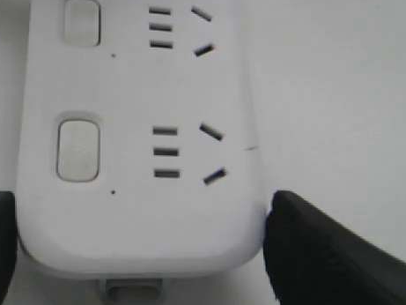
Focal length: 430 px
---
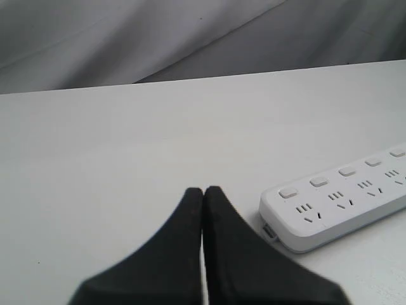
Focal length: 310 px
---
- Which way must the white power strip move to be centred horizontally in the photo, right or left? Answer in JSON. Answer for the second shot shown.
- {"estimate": "left"}
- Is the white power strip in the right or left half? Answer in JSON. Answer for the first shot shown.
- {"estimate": "left"}
